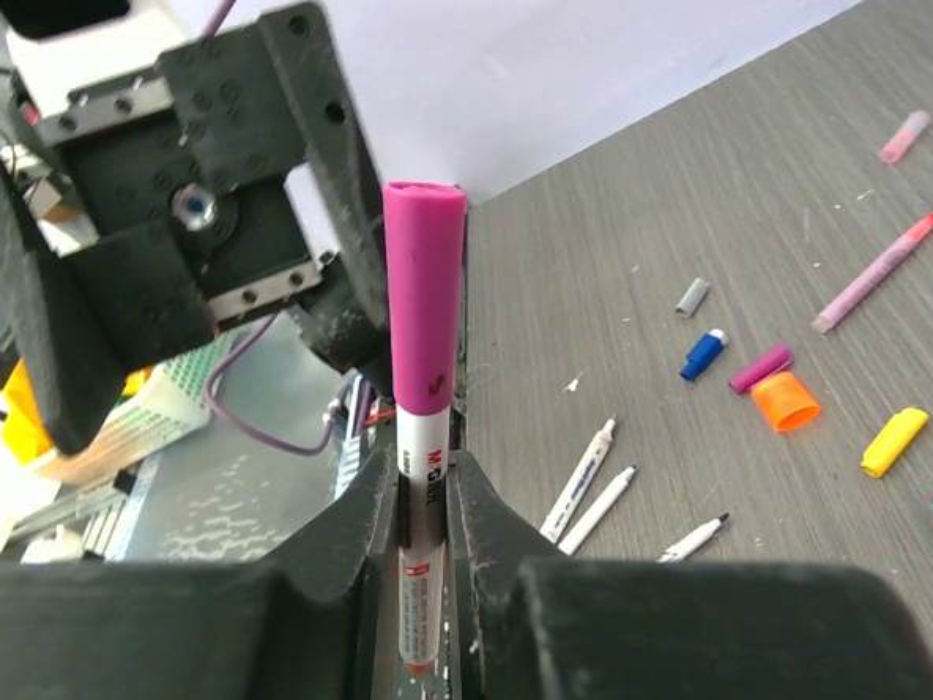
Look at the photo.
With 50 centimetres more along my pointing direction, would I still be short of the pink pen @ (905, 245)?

no

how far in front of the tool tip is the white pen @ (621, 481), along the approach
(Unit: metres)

0.133 metres

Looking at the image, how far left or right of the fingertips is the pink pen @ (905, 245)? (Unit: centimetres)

right 30.4 centimetres

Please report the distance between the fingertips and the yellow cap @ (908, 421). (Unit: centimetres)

31.4 centimetres

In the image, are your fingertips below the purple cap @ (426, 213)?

yes

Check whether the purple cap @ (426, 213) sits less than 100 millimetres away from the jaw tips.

yes

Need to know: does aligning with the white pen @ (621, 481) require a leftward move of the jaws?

no

